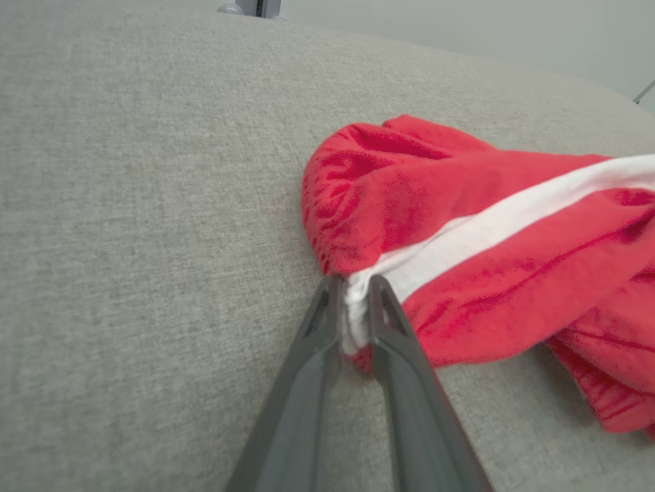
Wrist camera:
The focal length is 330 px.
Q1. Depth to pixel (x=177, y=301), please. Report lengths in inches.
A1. About 4.0 inches.

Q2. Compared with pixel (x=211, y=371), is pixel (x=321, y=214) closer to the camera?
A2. no

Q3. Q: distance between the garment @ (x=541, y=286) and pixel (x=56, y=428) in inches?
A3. It comes to 5.4 inches.

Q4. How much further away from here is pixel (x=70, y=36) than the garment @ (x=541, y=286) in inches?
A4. It's 2.7 inches deeper.

